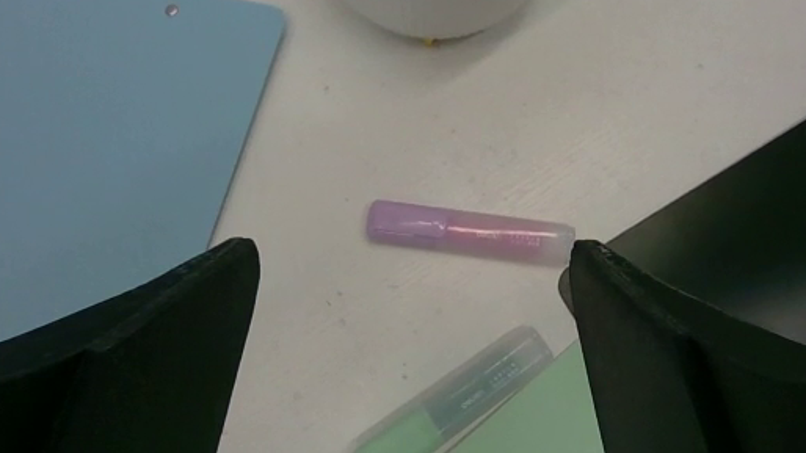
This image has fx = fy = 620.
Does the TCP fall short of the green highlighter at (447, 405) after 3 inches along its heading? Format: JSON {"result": false}
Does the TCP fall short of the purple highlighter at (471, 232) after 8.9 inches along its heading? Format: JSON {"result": false}
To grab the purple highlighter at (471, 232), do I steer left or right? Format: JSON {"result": "right"}
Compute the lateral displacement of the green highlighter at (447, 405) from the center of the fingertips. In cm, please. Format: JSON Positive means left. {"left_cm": -1.2}
